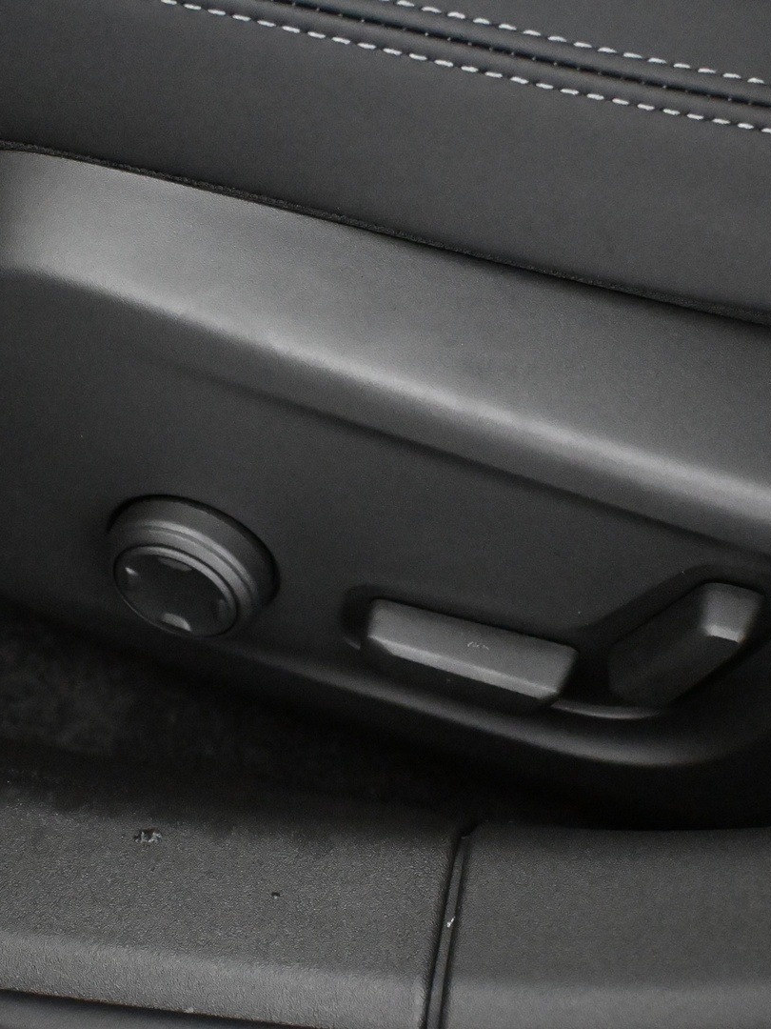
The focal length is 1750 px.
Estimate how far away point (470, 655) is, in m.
0.51
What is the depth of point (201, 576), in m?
0.52
